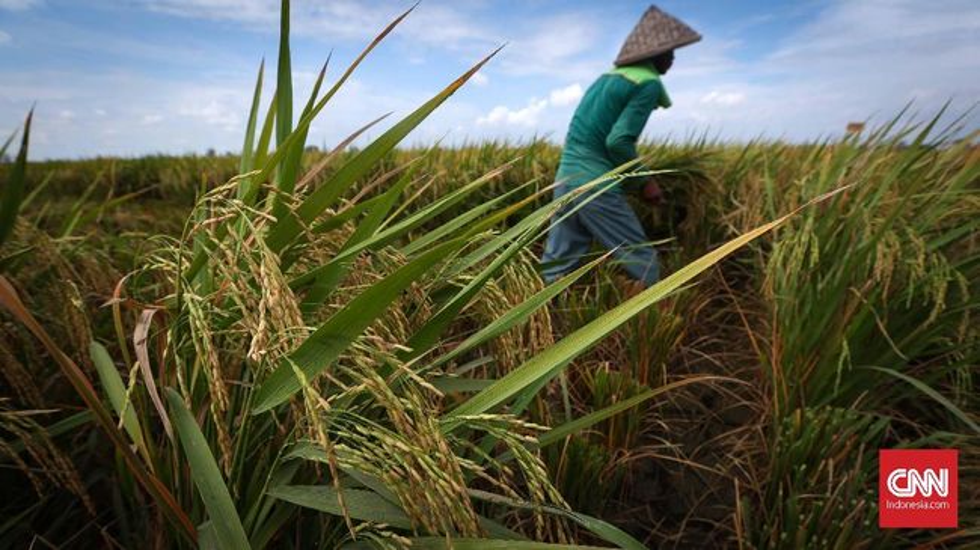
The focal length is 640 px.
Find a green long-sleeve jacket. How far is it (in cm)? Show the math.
Location: (609, 122)
Edges: (564, 184), (650, 68)
Span in the image = sqrt((650 - 564)**2 + (184 - 68)**2) = 144 px
Actual span ~ 66.3 cm
Depth = focal length * actual span / span in the image = 640 * 66.3 / 144 = 294.7 cm
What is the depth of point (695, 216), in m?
3.149
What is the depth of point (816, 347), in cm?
188.4
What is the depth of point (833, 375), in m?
1.852
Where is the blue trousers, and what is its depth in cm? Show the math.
Location: (602, 231)
Edges: (549, 229), (656, 250)
Span in the image = sqrt((656 - 549)**2 + (250 - 229)**2) = 109 px
Actual span ~ 48.1 cm
Depth = focal length * actual span / span in the image = 640 * 48.1 / 109 = 282.4 cm
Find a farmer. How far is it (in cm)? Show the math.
Location: (614, 148)
Edges: (557, 278), (653, 6)
Span in the image = sqrt((653 - 557)**2 + (278 - 6)**2) = 288 px
Actual span ~ 132.4 cm
Depth = focal length * actual span / span in the image = 640 * 132.4 / 288 = 294.2 cm
